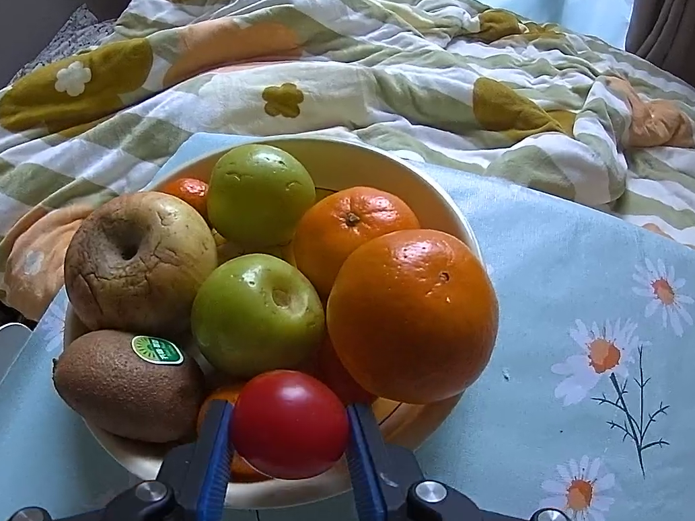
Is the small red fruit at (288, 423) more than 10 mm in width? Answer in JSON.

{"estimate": true}

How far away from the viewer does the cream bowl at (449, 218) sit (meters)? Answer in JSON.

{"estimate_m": 0.181}

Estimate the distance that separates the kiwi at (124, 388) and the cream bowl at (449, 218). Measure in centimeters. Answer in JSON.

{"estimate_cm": 16.0}

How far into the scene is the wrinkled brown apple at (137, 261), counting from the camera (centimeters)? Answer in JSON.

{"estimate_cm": 16.1}

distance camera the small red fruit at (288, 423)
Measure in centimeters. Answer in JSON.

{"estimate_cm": 10.6}

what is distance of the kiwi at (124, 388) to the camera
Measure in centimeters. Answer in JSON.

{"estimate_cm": 14.4}

